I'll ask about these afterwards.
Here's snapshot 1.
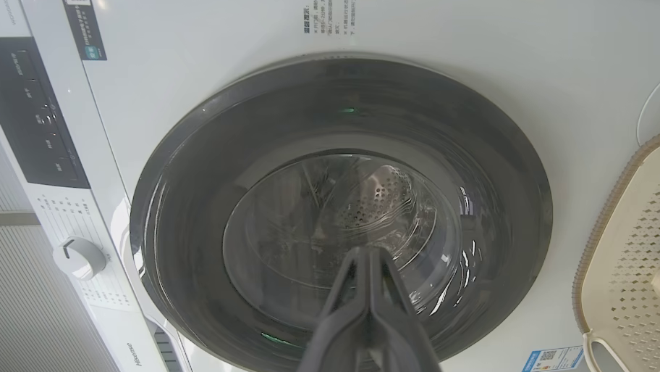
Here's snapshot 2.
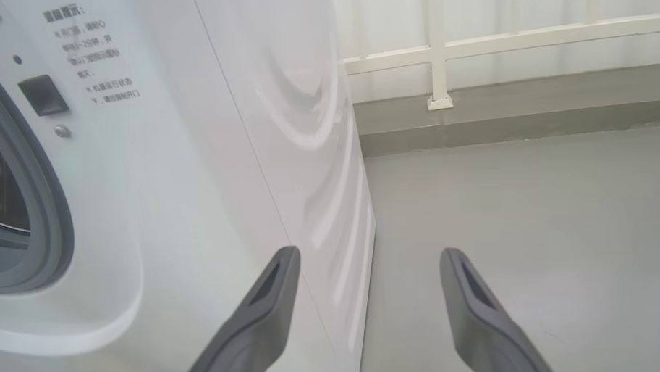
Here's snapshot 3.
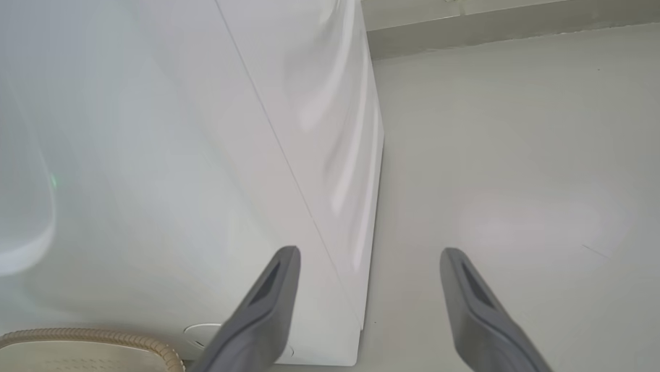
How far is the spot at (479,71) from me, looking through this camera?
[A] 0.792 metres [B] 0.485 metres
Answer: A
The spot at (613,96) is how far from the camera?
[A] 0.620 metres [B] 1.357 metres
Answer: A
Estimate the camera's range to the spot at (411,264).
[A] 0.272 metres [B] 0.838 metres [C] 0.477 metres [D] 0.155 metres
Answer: C
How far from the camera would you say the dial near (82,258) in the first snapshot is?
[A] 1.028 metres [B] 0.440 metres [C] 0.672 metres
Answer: B
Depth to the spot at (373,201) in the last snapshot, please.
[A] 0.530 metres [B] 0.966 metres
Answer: A
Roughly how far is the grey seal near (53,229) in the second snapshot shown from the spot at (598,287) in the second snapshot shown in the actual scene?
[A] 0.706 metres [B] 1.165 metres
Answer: A
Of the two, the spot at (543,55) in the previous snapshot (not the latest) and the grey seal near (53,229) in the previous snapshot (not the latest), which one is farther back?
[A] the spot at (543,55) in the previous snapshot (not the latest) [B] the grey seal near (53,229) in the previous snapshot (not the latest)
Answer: A
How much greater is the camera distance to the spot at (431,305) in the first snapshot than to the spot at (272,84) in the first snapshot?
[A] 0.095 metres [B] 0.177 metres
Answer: B
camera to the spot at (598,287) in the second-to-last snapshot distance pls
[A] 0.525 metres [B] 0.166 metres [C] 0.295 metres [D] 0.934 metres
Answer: A
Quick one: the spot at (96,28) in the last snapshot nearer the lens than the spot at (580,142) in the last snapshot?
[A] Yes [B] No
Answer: A
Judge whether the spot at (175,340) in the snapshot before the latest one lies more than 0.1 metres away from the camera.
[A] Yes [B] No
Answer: A
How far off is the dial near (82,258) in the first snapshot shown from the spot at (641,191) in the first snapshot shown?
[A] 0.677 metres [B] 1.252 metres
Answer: A
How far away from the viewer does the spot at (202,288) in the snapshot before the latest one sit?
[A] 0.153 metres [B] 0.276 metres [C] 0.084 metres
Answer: B
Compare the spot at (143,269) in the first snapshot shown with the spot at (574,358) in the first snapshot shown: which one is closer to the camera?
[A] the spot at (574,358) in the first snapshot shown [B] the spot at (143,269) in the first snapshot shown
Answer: B
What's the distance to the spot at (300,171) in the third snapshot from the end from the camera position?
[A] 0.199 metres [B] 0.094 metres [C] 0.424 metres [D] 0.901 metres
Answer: C
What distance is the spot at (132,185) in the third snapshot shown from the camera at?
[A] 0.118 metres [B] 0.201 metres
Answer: B
